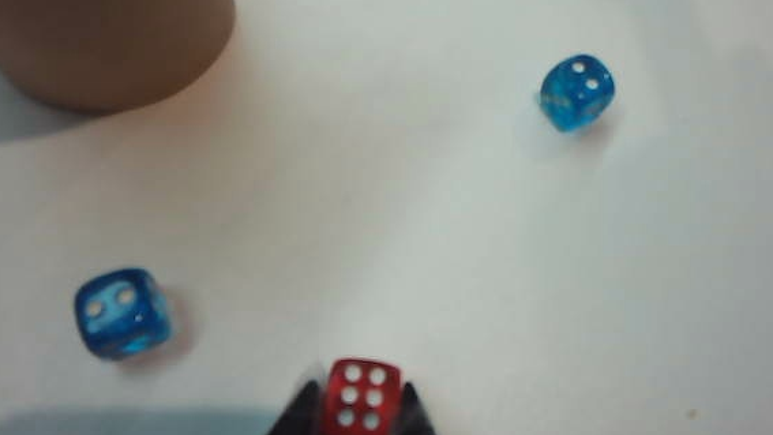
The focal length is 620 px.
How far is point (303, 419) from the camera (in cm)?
8.5
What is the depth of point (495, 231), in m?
0.125
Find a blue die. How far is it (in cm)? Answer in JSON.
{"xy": [120, 307], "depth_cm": 10.1}
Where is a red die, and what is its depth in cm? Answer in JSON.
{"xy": [361, 397], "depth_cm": 9.7}
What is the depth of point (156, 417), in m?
0.104
